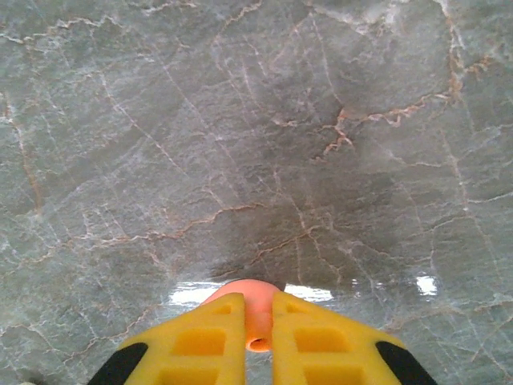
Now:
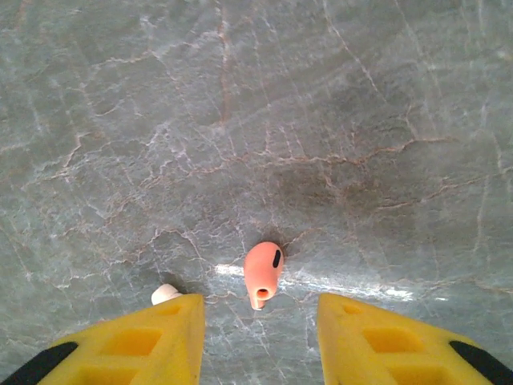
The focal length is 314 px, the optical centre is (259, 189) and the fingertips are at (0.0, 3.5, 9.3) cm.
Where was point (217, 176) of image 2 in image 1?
[47, 264]
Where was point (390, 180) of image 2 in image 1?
[211, 251]
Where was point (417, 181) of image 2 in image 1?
[235, 249]
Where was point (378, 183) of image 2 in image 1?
[201, 254]
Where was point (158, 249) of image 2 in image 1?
[8, 346]
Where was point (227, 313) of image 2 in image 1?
out of view
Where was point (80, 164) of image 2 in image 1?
out of view
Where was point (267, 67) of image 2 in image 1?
[66, 150]
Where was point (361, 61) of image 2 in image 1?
[153, 137]
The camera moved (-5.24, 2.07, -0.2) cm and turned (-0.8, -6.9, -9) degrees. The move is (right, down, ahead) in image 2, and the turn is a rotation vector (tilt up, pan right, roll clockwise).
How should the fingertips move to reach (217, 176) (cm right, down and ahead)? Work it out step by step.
In image 1: (47, 264)
Lens distortion: small
Corrected for the turn = (47, 264) rotated by (0.8, 6.9, 9) degrees = (91, 226)
Parallax in x = 91 - 217 = -126 px
Pixels from centre = 91 - 259 = -168 px
Depth = (focal length * move right - pixels from centre * move ahead) / parallax = (314 * (-5.24) - (-168) * (-0.2)) / (-126) = (-1645.36 - 33.6) / (-126) = -1678.96 / (-126) = 13.3 cm
Right of the camera = (x - centre x) * depth / focal length = (217 - 259) * 13.3 / 314 = -1.8 cm
Down from the camera = (y - centre y) * depth / focal length = (176 - 189) * 13.3 / 314 = -0.6 cm
From the fingertips = (right, down, depth) - fingertips = (-1.8, -0.6, 13.3) - (0.0, 3.5, 9.3) = (-1.8, -4.1, 4.0) cm
Between the fingers? no
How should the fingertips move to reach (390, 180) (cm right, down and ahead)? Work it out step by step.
In image 1: (211, 251)
Lens distortion: small
Corrected for the turn = (211, 251) rotated by (0.8, 6.9, 9) degrees = (241, 241)
Parallax in x = 241 - 390 = -149 px
Pixels from centre = 241 - 259 = -18 px
Depth = (focal length * move right - pixels from centre * move ahead) / parallax = (314 * (-5.24) - (-18) * (-0.2)) / (-149) = (-1645.36 - 3.6) / (-149) = -1648.96 / (-149) = 11.1 cm
Right of the camera = (x - centre x) * depth / focal length = (390 - 259) * 11.1 / 314 = 4.6 cm
Down from the camera = (y - centre y) * depth / focal length = (180 - 189) * 11.1 / 314 = -0.3 cm
From the fingertips = (right, down, depth) - fingertips = (4.6, -0.3, 11.1) - (0.0, 3.5, 9.3) = (4.6, -3.8, 1.8) cm
Between the fingers? no
